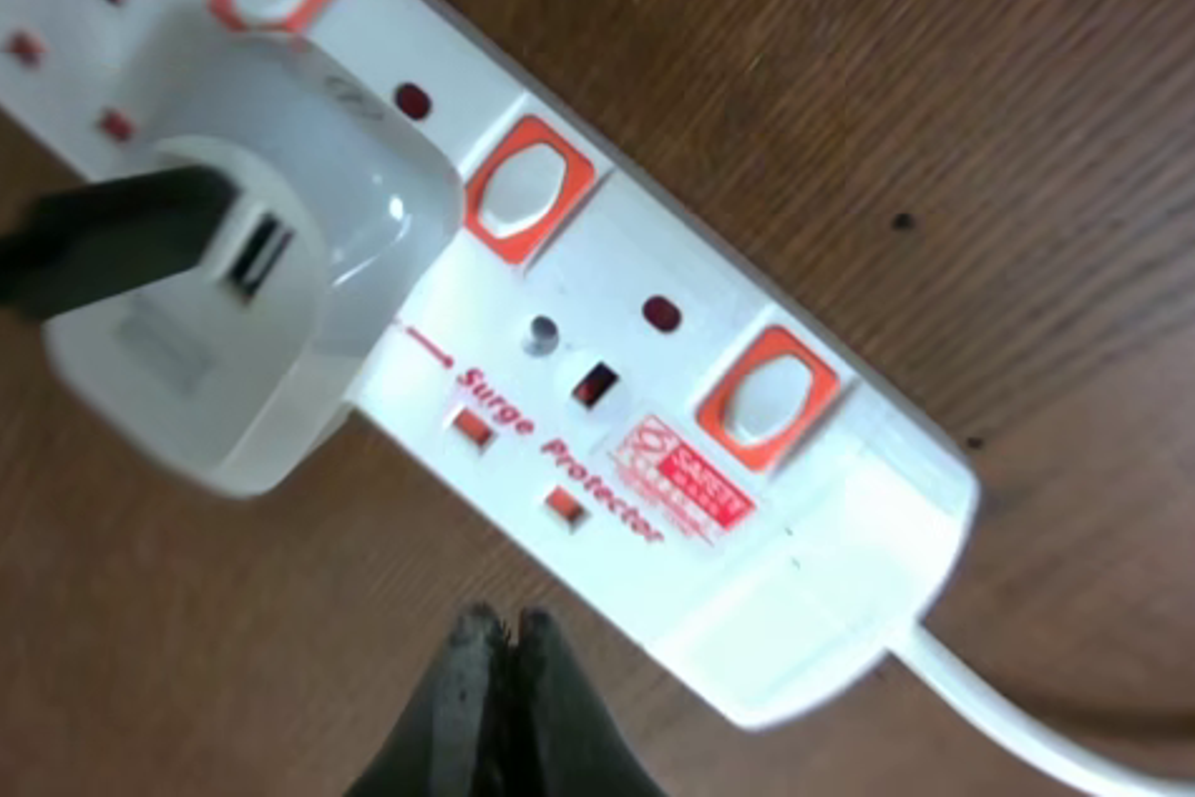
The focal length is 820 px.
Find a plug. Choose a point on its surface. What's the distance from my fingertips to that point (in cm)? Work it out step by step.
Where the fingertips would meet: at (514, 641), depth ≈ 9.5 cm
Plug: at (212, 358), depth ≈ 11.9 cm
Forward = object depth - fingertip depth = 11.9 - 9.5 = 2.4 cm
Right of the fingertips ≈ -4.4 cm
Down from the fingertips ≈ -3.2 cm
Straight-line distance = √(forward² + right² + down²) = √(2.4² + (-4.4)² + (-3.2)²) = 5.9 cm
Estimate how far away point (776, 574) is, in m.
0.143
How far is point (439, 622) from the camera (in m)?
0.197
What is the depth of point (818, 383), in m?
0.136
